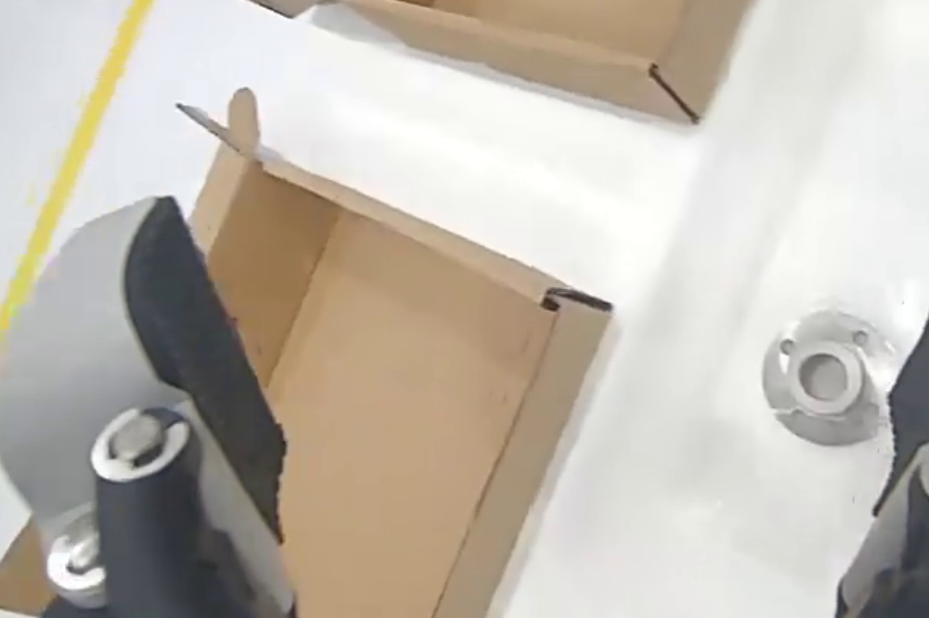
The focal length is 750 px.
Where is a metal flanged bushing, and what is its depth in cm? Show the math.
Pixel: (819, 374)
Opposite edges: (824, 311), (824, 444)
Size in the image = 444 - 311 = 133 px
Physical size ≈ 5.6 cm
Distance = focal length · physical size / size in the image = 750 · 5.6 / 133 = 31.6 cm
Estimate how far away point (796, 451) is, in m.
0.319
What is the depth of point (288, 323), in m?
0.471
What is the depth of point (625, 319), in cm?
36.9
